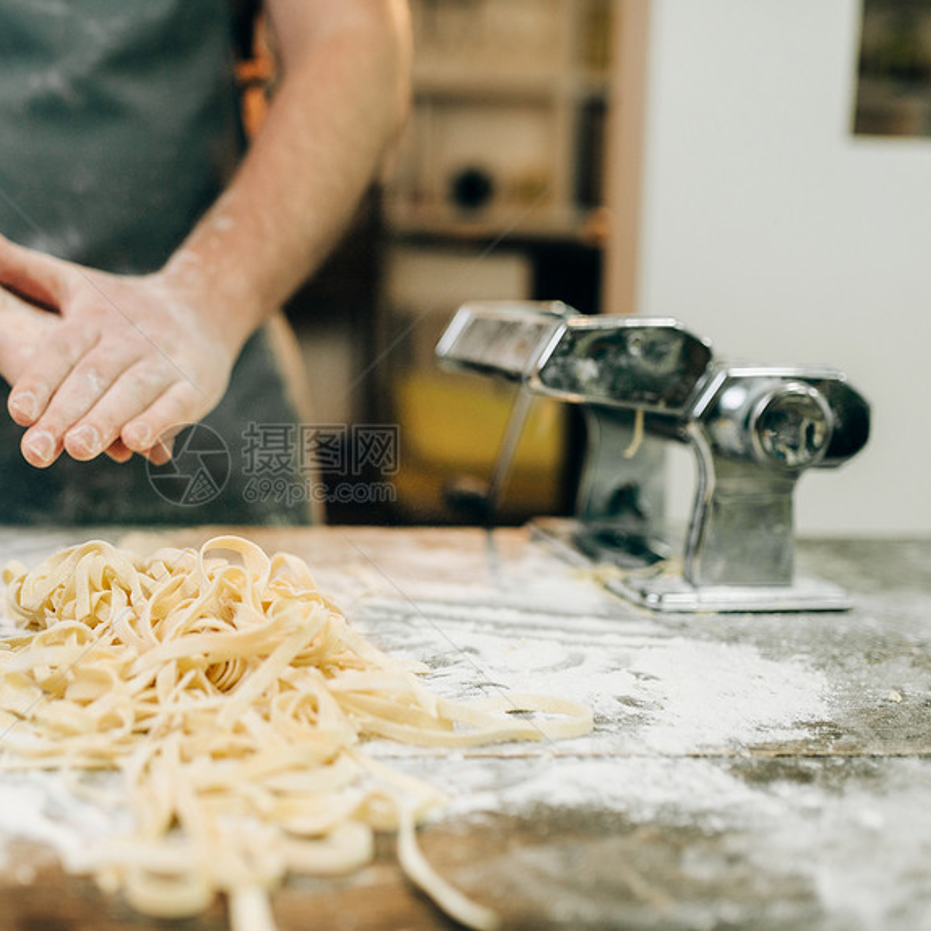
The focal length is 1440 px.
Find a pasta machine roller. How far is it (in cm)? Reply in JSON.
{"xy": [654, 419], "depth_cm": 75.1}
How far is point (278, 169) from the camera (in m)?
0.864
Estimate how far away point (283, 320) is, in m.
0.907
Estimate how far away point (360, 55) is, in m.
0.900
